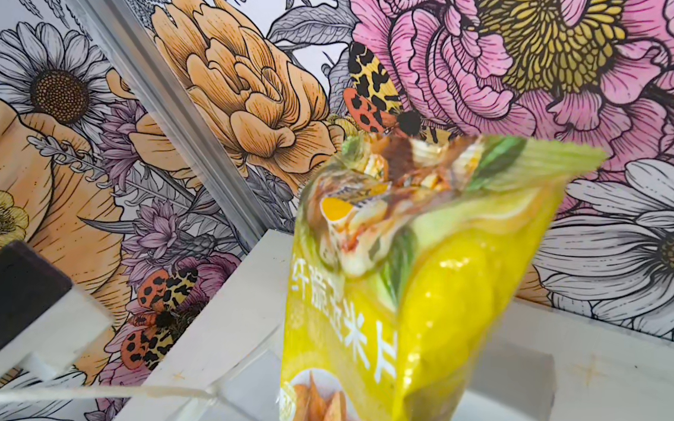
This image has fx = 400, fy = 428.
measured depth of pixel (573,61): 0.247 meters
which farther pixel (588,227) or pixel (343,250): pixel (588,227)
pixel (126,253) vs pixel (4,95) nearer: pixel (4,95)
